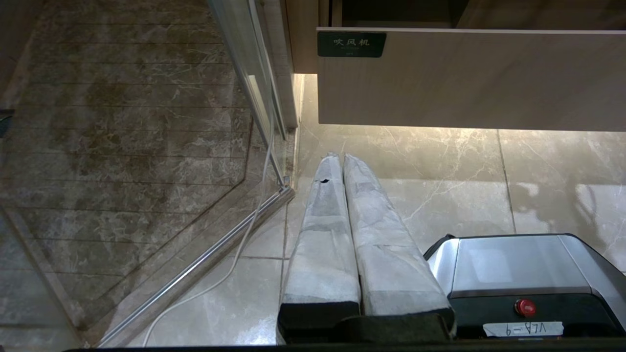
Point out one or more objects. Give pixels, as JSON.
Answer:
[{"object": "drawer", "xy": [469, 78]}]

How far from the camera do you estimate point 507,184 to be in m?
0.800

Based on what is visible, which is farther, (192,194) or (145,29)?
(145,29)

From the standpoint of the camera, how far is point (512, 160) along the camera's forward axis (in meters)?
0.822

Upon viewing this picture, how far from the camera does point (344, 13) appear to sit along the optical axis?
0.587 m

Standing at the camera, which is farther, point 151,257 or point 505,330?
point 151,257

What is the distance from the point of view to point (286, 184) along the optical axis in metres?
0.784

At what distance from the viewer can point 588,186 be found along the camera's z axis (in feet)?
2.587

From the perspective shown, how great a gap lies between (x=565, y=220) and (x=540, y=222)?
64mm

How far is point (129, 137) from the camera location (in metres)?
0.869

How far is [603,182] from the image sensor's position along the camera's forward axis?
79.0 cm

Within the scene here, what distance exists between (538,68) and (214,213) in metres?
0.708

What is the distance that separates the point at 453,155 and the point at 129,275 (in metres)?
0.862

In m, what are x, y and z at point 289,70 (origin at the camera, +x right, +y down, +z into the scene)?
(-0.038, -0.225, 0.632)

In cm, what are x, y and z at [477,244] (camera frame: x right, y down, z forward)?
(28.7, 10.6, 52.6)

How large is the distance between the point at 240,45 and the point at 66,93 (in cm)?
88.1

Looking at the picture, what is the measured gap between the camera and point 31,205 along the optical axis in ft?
2.650

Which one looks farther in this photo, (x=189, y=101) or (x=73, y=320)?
(x=189, y=101)
